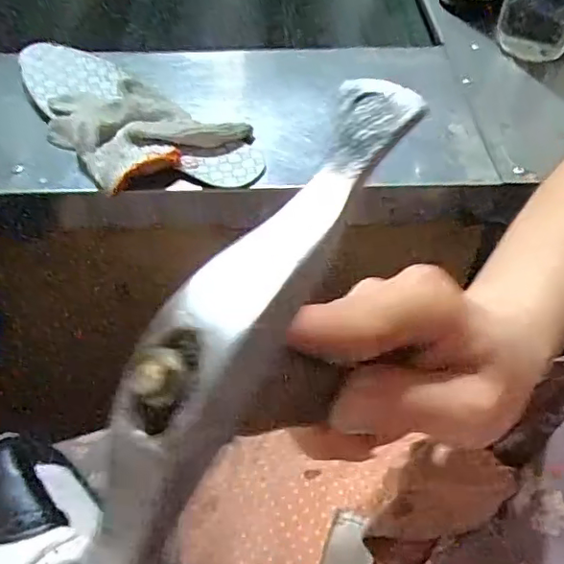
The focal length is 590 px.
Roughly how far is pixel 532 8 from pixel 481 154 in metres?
0.198

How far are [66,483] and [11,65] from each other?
0.430 m

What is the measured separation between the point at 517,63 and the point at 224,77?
0.927 ft

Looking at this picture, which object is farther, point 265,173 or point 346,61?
point 346,61

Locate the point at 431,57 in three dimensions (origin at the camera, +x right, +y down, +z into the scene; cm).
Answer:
(14.4, -21.7, 56.5)

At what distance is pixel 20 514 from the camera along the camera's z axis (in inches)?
10.72

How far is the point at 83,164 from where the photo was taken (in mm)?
454

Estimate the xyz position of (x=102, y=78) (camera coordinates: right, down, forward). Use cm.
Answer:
(-16.3, -18.5, 53.0)

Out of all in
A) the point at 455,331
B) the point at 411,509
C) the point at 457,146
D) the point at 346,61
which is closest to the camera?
the point at 455,331

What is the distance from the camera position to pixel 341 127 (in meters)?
0.509

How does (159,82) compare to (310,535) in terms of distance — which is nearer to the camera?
(310,535)

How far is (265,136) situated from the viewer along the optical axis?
488mm

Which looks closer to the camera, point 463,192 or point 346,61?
point 463,192

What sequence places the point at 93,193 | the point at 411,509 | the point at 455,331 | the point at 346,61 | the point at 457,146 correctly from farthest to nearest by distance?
the point at 346,61 → the point at 457,146 → the point at 93,193 → the point at 411,509 → the point at 455,331

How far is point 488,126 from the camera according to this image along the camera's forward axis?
51.2cm

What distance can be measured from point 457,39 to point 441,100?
102 mm

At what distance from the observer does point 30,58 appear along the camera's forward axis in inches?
21.09

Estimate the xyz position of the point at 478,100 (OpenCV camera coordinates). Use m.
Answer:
(0.179, -0.166, 0.535)

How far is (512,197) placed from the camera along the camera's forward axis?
47.0 centimetres

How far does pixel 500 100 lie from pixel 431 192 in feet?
0.501

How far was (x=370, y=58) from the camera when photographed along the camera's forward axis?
56.3cm

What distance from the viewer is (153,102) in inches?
18.94

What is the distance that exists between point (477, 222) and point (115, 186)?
0.295 m
